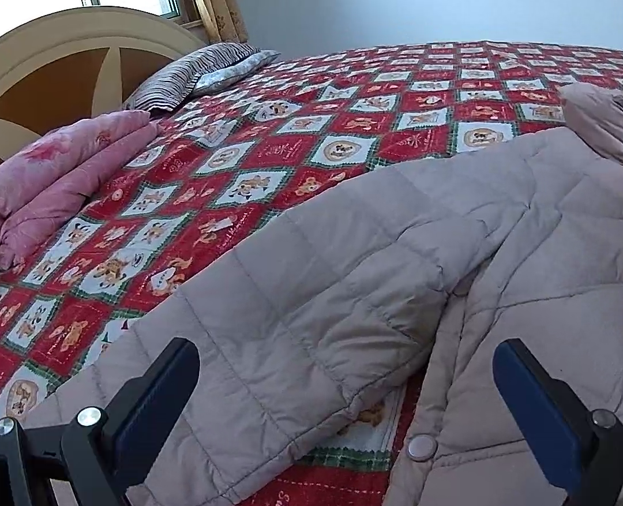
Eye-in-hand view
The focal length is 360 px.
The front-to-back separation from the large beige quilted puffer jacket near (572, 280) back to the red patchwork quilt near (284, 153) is 33.9 centimetres.
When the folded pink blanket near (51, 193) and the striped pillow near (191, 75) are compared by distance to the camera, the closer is the folded pink blanket.
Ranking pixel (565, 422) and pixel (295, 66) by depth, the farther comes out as pixel (295, 66).
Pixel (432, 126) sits 46.4 centimetres from the camera.
